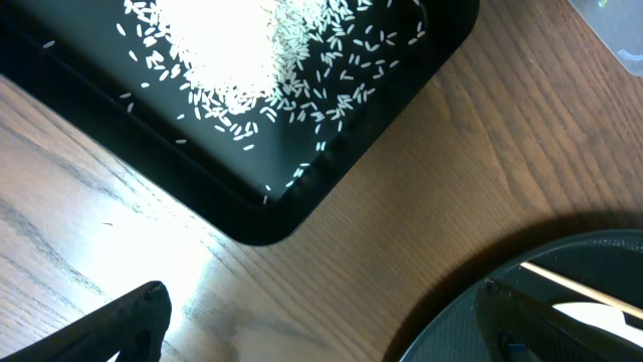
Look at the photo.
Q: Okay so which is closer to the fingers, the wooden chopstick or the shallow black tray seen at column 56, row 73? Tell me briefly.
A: It would be the shallow black tray.
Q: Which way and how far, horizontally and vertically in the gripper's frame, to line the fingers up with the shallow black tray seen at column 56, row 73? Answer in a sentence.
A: It's 14.2 cm to the left and 4.8 cm up in the gripper's frame.
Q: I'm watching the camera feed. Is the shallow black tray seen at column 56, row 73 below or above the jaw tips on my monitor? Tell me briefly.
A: The shallow black tray seen at column 56, row 73 appears above the jaw tips in the image.
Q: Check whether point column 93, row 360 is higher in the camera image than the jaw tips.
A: No.
